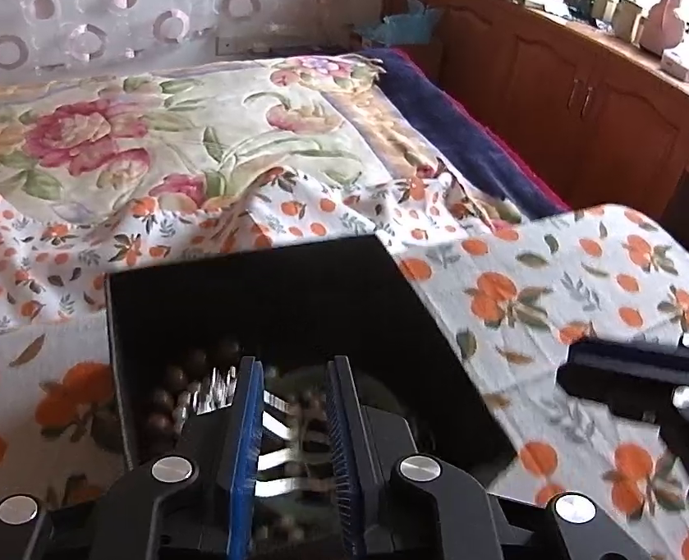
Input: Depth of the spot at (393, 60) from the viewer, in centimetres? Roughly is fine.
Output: 132
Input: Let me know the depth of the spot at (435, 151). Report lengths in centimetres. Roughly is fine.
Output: 102
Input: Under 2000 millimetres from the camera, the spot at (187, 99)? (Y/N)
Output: Y
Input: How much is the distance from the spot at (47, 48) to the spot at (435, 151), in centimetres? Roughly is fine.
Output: 151
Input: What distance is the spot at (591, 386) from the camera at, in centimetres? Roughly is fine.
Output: 16
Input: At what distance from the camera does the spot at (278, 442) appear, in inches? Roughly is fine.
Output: 8
